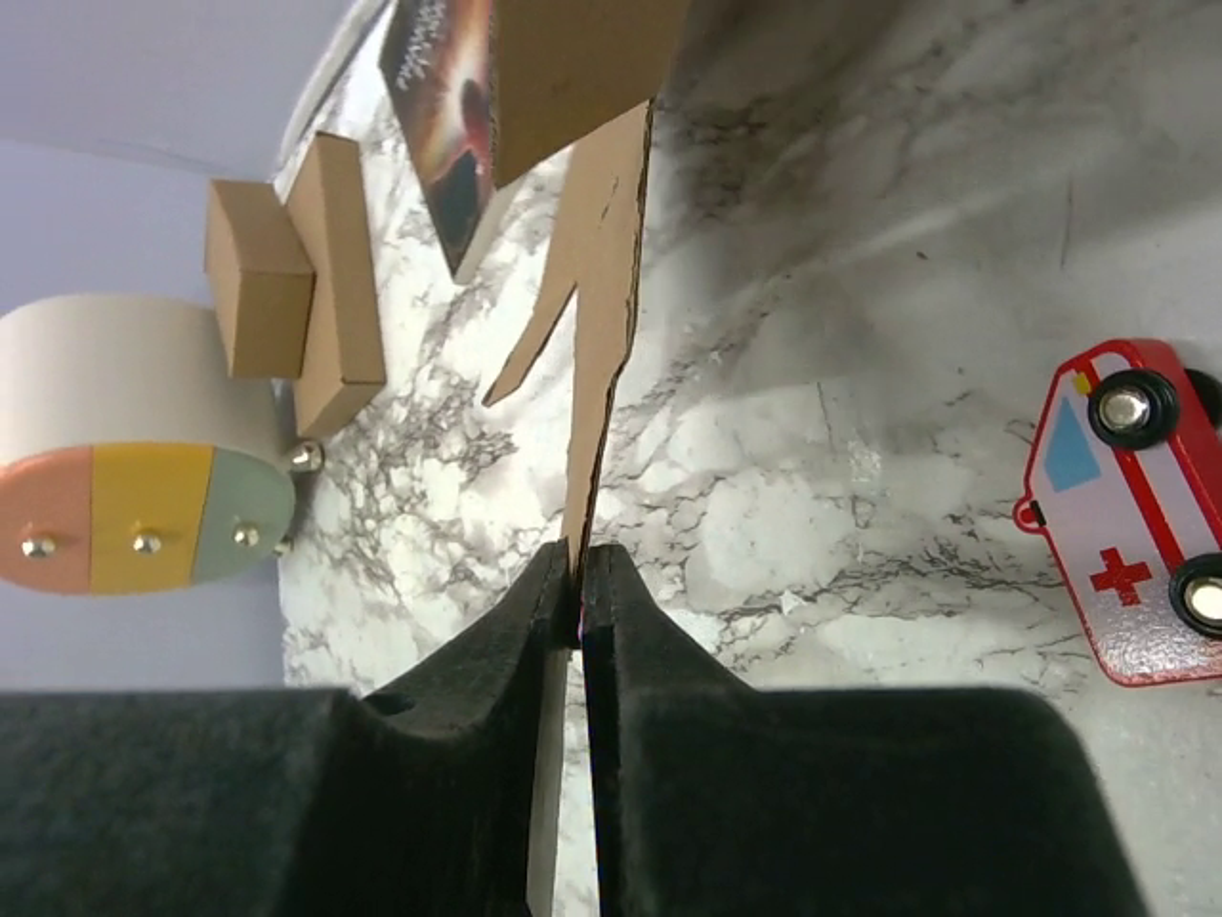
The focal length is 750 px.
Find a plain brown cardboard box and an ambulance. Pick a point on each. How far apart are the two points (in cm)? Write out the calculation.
Plain brown cardboard box: at (260, 272), depth: about 54.3 cm
Ambulance: at (1121, 497), depth: about 15.6 cm
Gap across the image: about 39.1 cm
Depth gap = 54.3 - 15.6 = 38.7 cm
Distance = sqrt(gap across the image^2 + depth gap^2) = sqrt(39.1^2 + 38.7^2) = 55.0 cm
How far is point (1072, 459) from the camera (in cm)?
16.4
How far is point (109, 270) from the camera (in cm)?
79.2
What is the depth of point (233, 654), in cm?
83.4
